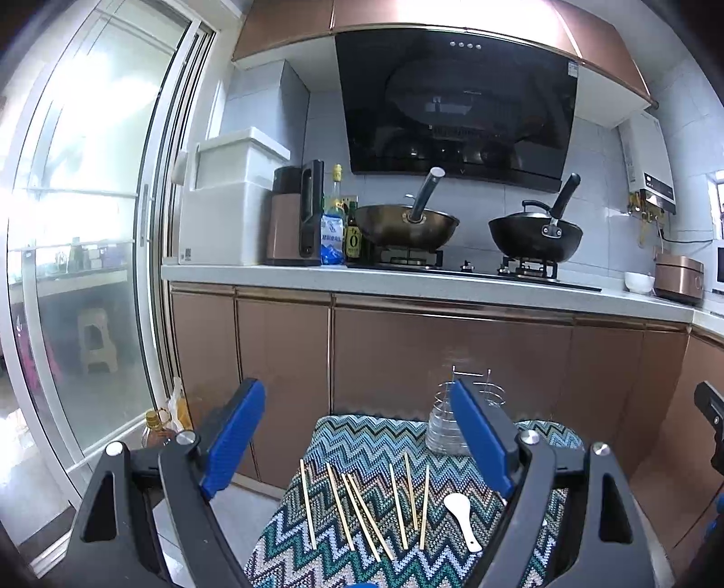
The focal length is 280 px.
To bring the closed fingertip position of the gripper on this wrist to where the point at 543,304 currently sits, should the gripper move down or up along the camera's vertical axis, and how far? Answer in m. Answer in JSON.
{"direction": "up", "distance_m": 0.035}

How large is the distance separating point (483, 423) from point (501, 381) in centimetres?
57.3

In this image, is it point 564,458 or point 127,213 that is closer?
point 564,458

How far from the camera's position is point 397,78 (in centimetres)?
68.0

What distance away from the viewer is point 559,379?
0.528 metres

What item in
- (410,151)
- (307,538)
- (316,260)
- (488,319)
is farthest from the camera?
(410,151)

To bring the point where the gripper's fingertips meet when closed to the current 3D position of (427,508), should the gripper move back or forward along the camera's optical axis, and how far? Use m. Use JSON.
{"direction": "forward", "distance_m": 0.218}

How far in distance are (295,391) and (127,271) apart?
2.337 ft

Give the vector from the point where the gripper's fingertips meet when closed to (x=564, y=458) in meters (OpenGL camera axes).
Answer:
(0.065, -0.014, 0.071)

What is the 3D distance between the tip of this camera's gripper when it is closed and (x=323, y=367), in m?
0.527

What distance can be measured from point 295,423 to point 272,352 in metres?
0.210

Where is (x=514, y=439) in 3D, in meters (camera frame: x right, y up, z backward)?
(0.050, -0.043, -0.071)

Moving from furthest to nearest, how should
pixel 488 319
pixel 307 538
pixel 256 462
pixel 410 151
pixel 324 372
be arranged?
pixel 410 151, pixel 256 462, pixel 324 372, pixel 488 319, pixel 307 538

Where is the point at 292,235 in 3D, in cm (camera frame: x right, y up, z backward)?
(-16.1, 16.9, -65.0)

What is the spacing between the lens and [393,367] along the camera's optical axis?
1.983 ft

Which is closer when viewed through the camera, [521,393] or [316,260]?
[521,393]

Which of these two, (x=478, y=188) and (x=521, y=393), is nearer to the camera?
(x=521, y=393)

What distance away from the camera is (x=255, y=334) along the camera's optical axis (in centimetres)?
66.2

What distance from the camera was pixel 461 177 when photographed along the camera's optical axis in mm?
1001

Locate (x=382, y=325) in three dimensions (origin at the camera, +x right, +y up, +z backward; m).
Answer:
(0.050, -0.046, -0.592)

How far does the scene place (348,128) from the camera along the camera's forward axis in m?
0.906

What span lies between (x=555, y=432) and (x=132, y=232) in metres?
1.371

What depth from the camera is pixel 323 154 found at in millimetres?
1114

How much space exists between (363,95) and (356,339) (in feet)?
2.760

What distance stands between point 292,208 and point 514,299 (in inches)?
21.66

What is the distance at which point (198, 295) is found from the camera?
681 millimetres

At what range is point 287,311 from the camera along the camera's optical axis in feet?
2.071
